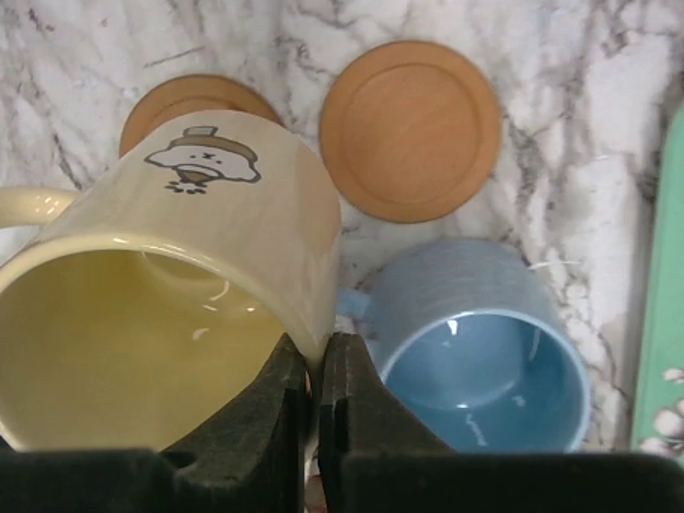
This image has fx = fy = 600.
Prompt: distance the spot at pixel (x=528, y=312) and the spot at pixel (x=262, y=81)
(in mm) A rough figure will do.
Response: I get 170 mm.

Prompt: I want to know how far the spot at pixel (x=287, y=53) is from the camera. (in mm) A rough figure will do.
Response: It's 294 mm away.

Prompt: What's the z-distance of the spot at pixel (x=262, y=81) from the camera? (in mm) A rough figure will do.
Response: Close to 298 mm.

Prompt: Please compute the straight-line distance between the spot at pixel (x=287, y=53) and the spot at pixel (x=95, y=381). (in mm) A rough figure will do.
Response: Estimated: 192 mm.

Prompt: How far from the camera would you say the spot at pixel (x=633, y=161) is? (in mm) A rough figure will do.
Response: It's about 301 mm away.

